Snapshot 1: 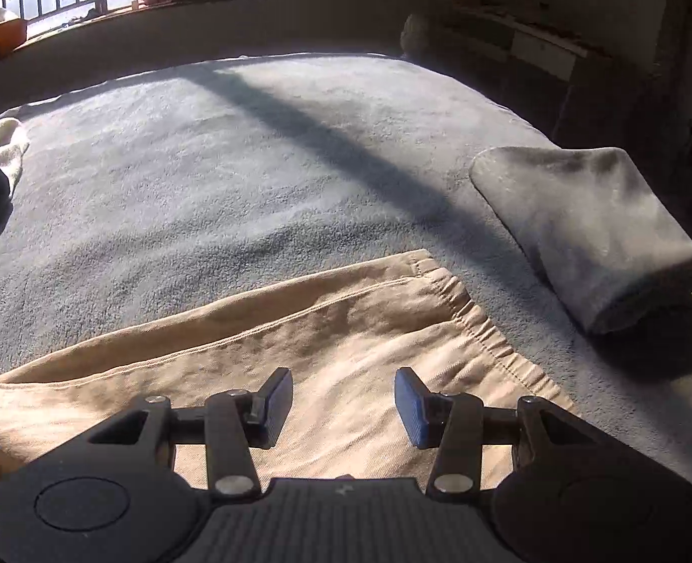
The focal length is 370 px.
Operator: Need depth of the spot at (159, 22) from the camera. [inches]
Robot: Looks like 41.5 inches.
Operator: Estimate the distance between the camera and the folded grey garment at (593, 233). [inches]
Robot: The depth is 10.4 inches.
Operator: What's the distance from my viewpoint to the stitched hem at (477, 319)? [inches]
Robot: 9.4 inches.
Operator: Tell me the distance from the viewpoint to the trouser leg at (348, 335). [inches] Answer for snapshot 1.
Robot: Estimated at 9.0 inches.
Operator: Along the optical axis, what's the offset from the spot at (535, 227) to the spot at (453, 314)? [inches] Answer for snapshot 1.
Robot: -1.7 inches, approximately.
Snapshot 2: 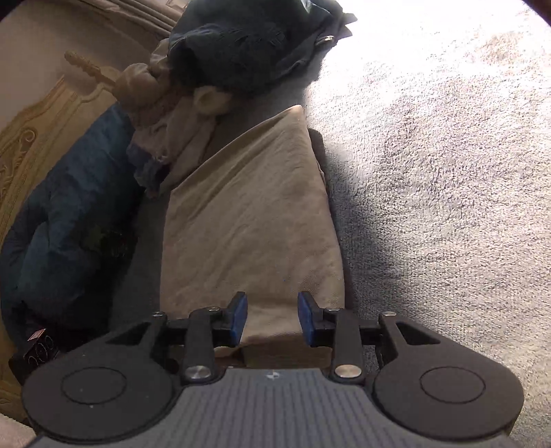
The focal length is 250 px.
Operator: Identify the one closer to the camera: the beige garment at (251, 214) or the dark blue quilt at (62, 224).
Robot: Closer: the beige garment
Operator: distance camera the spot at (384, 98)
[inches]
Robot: The depth is 8.0 inches.
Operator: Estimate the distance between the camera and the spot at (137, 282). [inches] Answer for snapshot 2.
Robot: Roughly 19.4 inches from the viewpoint.
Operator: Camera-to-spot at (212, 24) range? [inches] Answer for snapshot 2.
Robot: The camera is 14.3 inches from the spot at (212, 24).
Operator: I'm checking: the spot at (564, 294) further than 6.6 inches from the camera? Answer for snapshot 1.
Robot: Yep
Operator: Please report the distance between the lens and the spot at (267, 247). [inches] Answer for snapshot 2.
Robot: About 7.7 inches.
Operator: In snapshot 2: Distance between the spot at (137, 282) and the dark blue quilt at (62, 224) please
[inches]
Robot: Best guess: 12.5 inches.
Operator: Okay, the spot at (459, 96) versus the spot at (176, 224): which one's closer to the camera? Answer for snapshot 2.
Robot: The nearer one is the spot at (459, 96).
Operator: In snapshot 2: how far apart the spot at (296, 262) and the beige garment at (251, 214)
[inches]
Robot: Close to 2.8 inches.
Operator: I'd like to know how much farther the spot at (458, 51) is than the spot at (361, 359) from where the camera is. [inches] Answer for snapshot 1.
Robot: Around 40.6 inches deeper.
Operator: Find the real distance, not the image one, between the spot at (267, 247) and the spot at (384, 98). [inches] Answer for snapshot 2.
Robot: approx 7.0 inches
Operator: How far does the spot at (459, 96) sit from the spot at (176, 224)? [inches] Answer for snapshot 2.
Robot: It comes to 13.6 inches.
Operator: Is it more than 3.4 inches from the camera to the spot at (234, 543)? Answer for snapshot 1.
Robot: Nope
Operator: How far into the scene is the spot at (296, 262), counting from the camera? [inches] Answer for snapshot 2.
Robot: I'd estimate 6.9 inches.
